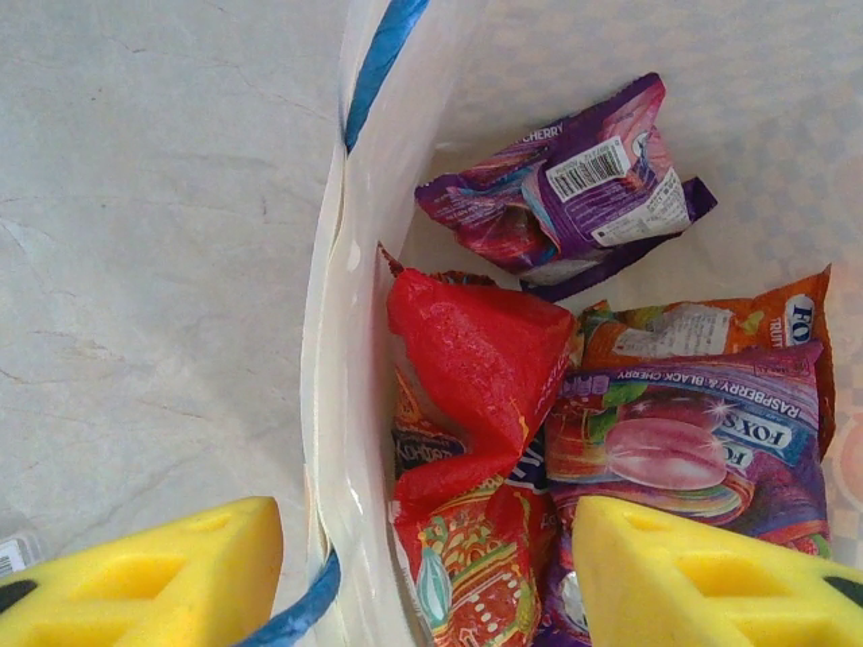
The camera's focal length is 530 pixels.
1. If the purple packet at x=583, y=196 tows the red-orange packet at x=784, y=317 behind it, which way is the pair heading in the image, left or right?
A) left
B) right
A
2. If the red-orange packet at x=784, y=317 were stacked directly on top of the purple packet at x=583, y=196, which way would the red-orange packet at x=784, y=317 have to shift sideways in the image: left or right?
A) left
B) right
A
3. Reading the image line by line, starting at the top like a page of text, which of the red-orange packet at x=784, y=317 or the purple packet at x=583, y=196 comes later?
A) the purple packet
B) the red-orange packet
B
